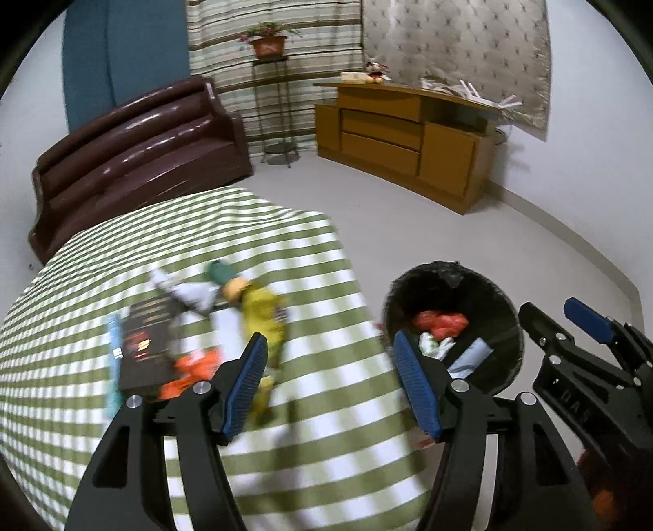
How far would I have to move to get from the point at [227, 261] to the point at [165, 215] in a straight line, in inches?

The real-world distance between the point at [227, 261] and the point at [165, 215] is approximately 9.9 inches.

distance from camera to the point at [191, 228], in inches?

The camera is separated from the point at [191, 228] by 12.8 inches.

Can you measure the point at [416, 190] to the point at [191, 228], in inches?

The estimated distance from the point at [191, 228] to the point at [416, 190] is 58.5 inches.

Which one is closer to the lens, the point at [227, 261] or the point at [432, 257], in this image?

Checking the point at [227, 261] against the point at [432, 257], the one with less depth is the point at [227, 261].

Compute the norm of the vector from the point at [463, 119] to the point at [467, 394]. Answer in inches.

The straight-line distance between the point at [463, 119] and the point at [467, 394] is 73.4 inches.

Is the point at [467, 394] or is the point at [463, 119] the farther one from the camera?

Seen from the camera, of the point at [467, 394] and the point at [463, 119] the further one is the point at [463, 119].

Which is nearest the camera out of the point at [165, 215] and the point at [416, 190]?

Looking at the point at [165, 215] and the point at [416, 190], what sits nearer the lens is the point at [165, 215].

